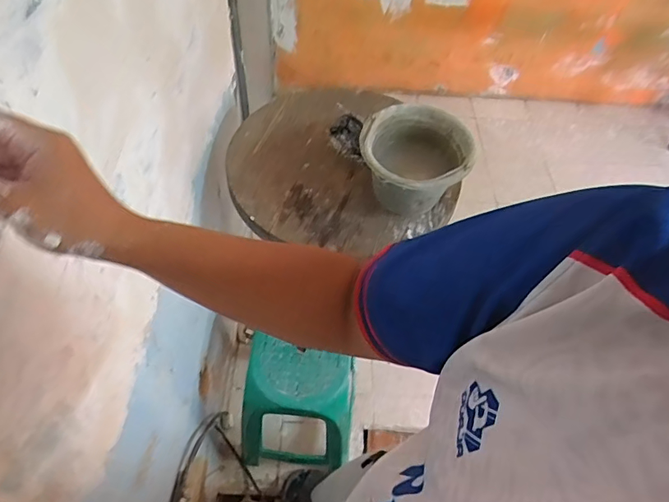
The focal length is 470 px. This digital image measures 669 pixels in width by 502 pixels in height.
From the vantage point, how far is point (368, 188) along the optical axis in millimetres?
1097

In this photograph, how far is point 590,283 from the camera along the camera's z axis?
0.760 ft

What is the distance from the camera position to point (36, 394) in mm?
506

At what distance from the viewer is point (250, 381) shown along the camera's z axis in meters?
1.137

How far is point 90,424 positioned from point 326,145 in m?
0.833

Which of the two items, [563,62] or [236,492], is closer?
[236,492]

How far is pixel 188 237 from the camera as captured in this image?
395 millimetres

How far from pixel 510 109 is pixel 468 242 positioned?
246.7cm

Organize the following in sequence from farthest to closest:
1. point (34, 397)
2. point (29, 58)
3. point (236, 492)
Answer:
point (236, 492), point (34, 397), point (29, 58)

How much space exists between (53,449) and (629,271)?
1.999 ft

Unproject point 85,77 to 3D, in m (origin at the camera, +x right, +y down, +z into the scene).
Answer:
(-0.298, -0.208, 0.566)

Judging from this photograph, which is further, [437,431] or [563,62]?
[563,62]

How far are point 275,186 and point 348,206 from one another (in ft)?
0.607

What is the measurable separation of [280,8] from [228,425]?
196.8 centimetres

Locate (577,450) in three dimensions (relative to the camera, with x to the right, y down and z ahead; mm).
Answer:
(110, 90, 213)

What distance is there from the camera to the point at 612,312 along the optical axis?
0.221m

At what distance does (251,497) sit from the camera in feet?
4.651

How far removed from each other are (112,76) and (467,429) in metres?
0.621

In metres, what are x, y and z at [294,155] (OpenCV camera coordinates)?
(-0.101, -0.241, 1.200)

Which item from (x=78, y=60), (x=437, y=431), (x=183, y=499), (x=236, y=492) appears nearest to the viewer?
(x=437, y=431)

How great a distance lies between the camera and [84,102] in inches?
22.06

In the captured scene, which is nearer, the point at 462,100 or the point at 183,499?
the point at 183,499

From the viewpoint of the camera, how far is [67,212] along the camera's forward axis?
13.39 inches
